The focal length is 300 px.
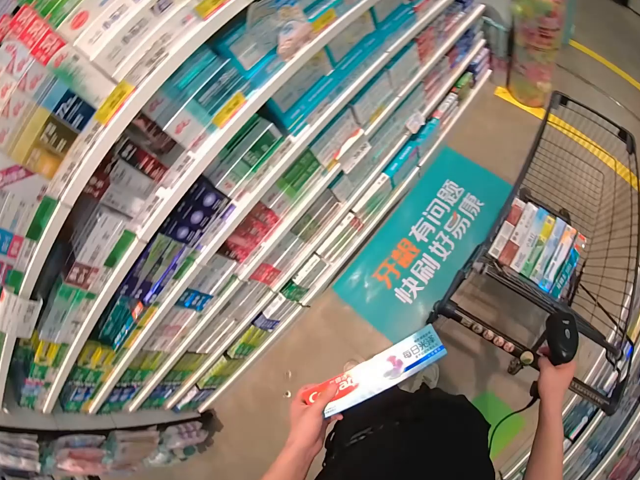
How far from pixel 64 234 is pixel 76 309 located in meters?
0.21

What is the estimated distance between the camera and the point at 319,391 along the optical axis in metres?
0.43

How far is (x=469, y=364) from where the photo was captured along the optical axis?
1235 millimetres

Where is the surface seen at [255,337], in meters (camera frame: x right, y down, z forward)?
(-0.304, 0.474, 1.387)

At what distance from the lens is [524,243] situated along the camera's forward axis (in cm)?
83.5

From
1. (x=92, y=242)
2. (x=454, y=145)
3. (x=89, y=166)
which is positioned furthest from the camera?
(x=454, y=145)

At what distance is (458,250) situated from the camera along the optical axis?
4.676 feet

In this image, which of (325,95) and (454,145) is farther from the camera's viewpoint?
(454,145)

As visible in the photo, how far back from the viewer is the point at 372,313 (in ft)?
4.92

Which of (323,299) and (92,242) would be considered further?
(323,299)

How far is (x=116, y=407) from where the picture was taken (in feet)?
3.19

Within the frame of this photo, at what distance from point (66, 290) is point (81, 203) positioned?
0.23 m

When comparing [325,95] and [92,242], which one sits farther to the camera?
[325,95]

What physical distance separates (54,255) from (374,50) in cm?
117.0

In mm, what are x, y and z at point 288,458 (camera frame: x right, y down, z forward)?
(-42, 325, 361)

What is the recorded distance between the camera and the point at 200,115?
582 millimetres

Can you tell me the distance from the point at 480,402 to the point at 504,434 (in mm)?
323

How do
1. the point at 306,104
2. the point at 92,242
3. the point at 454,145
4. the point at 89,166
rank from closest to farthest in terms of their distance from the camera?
1. the point at 89,166
2. the point at 92,242
3. the point at 306,104
4. the point at 454,145

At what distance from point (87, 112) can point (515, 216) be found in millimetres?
1175

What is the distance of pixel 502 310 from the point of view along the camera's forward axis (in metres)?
1.26

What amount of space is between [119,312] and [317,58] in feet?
3.20

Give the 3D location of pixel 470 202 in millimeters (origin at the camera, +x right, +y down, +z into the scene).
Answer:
(803, -192, 1463)

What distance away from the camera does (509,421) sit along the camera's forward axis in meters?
0.78
